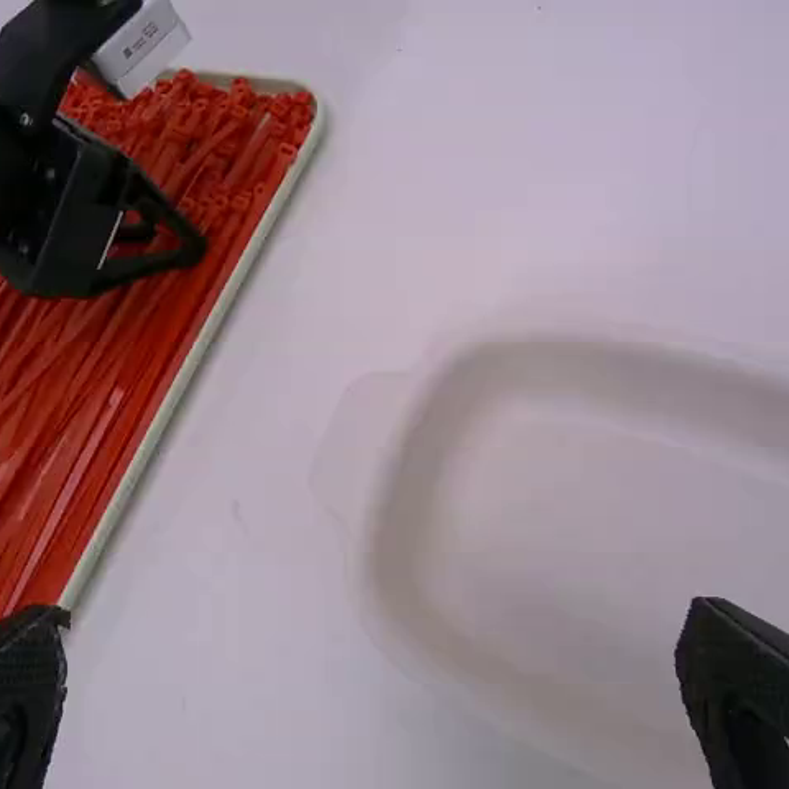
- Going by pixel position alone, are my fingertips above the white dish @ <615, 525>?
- No.
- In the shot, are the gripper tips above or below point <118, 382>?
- Below.
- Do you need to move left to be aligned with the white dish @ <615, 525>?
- No.
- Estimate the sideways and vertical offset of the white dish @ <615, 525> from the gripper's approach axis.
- Right by 9.4 cm; down by 8.0 cm.
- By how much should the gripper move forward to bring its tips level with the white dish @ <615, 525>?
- 13.5 cm.
